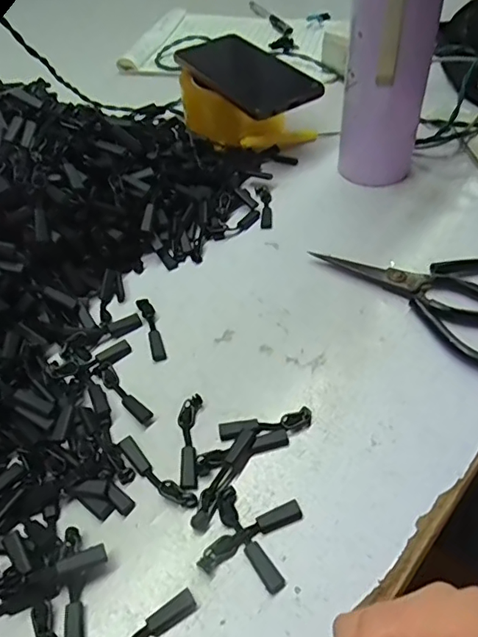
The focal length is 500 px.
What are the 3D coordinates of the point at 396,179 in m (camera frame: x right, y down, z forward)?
(0.140, -0.124, 0.447)

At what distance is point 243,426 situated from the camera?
295mm

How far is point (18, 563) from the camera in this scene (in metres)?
0.248

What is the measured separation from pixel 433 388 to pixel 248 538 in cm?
14.4

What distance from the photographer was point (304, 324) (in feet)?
1.147

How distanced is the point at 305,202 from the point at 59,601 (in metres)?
0.337

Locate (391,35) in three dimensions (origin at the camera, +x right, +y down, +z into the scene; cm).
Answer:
(9.7, -18.1, 32.1)

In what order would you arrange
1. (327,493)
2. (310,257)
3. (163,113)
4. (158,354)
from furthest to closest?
1. (163,113)
2. (310,257)
3. (158,354)
4. (327,493)

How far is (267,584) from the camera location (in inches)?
9.54

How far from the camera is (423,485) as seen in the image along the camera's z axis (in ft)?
0.889

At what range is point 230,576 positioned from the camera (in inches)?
9.74

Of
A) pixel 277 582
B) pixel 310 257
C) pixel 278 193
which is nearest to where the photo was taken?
pixel 277 582

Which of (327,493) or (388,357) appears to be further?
(388,357)

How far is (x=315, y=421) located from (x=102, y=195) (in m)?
0.232

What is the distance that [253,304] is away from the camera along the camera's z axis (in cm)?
36.3

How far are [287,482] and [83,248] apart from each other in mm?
215

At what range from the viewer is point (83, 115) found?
378 mm

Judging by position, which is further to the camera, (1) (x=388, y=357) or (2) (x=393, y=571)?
(1) (x=388, y=357)

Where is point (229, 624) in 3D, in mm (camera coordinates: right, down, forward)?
(-5, 143, 235)

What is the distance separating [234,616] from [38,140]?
1.079 feet

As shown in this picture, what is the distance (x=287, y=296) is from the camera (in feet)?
1.201

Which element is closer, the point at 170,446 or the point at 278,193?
the point at 170,446

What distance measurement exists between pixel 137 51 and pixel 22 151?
0.379 meters
